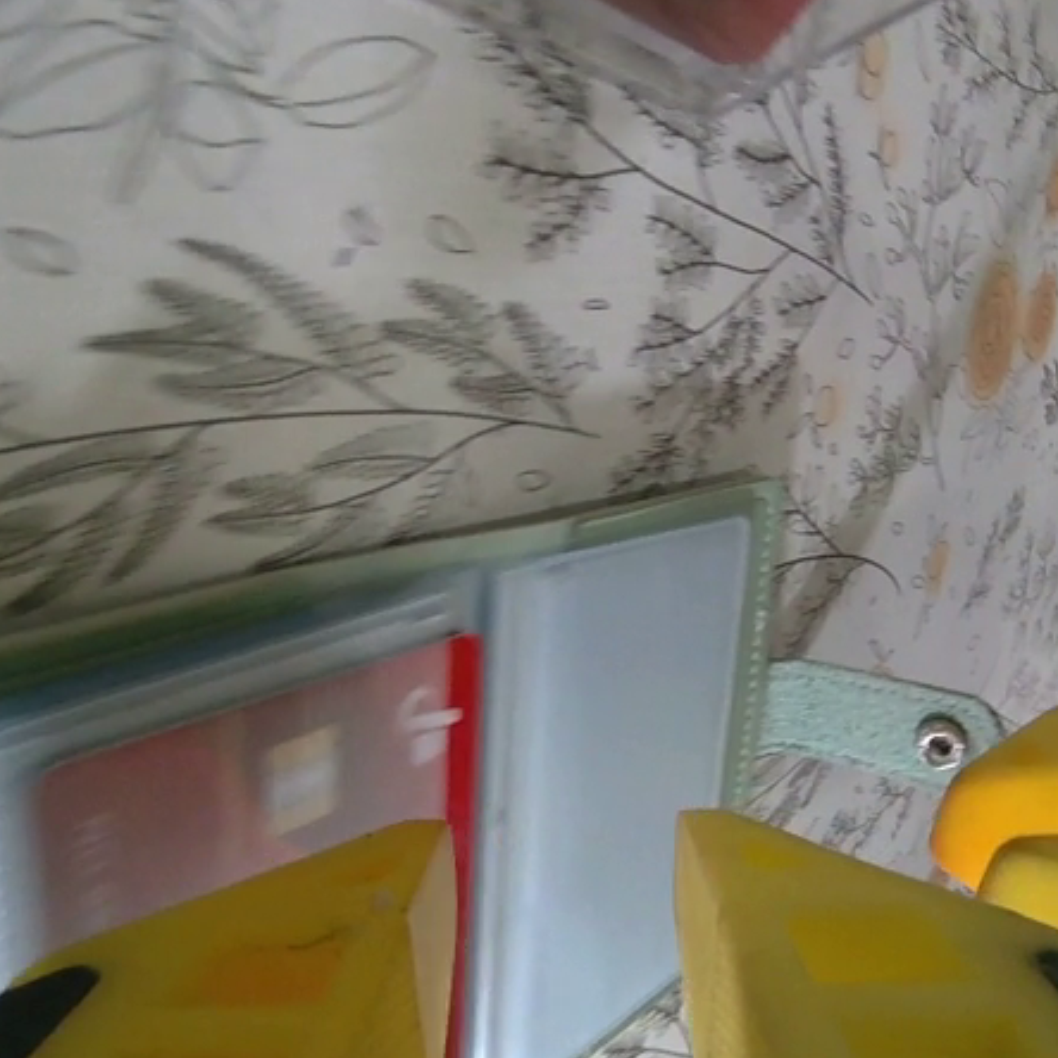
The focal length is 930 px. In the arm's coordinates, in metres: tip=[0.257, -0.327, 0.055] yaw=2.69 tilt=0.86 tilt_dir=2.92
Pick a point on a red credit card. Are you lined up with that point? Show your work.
Red credit card: at (727, 1)
Going straight down, the gripper lands at: (404, 774)
Error right in the picture ≈ 0.055 m
Error up in the picture ≈ 0.091 m
Picture right, in the arm's axes = (cos(yaw), sin(yaw)) = (cos(2.69), sin(2.69)) = (-0.900, 0.436)
Picture up, in the arm's axes = (-sin(yaw), cos(yaw)) = (-0.436, -0.900)
Move = error right · picture right + error up · picture up = 0.055 · (-0.900, 0.436) + 0.091 · (-0.436, -0.900) = (-0.089, -0.058) m
Goal = tip + move = (0.257, -0.327) + (-0.089, -0.058) = (0.168, -0.385) m
Distance to move = √((-0.089)² + (-0.058)²) = 0.106 m
Lined up (within 0.02 m)? 0.106 ≥ 0.02, so no
